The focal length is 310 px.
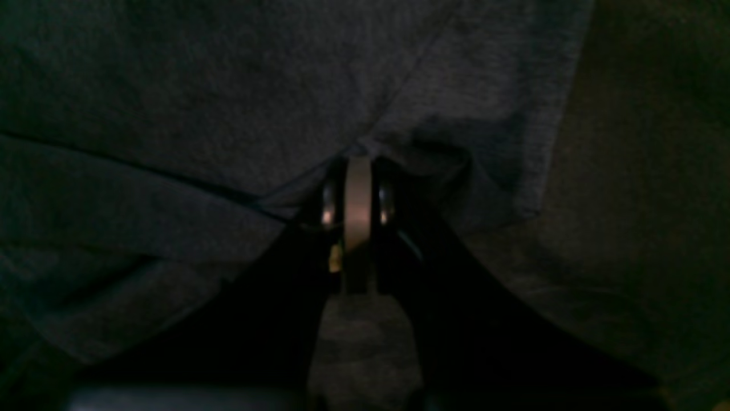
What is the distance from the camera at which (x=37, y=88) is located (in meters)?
0.133

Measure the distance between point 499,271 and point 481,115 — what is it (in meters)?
0.073

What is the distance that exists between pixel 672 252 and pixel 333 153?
15.8cm

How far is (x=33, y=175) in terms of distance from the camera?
140 mm

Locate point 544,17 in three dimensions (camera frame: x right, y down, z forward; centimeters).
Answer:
(6.1, -6.5, 10.7)

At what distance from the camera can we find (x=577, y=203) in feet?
0.442

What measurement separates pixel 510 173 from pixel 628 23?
2.64 inches

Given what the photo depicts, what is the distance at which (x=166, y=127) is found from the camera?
0.450 ft

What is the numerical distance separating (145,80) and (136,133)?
2.4 cm

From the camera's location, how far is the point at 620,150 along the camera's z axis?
0.414ft

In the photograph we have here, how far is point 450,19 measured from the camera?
0.112 m

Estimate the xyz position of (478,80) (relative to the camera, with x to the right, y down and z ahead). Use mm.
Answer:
(43, -48, 119)

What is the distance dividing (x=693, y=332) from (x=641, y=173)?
9.2 centimetres

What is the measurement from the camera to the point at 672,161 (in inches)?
4.96

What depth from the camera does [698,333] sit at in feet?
0.494

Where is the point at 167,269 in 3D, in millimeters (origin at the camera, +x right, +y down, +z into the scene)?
(-94, 30, 148)

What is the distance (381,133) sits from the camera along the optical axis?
12.7 centimetres

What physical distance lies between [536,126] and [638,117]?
0.140 feet
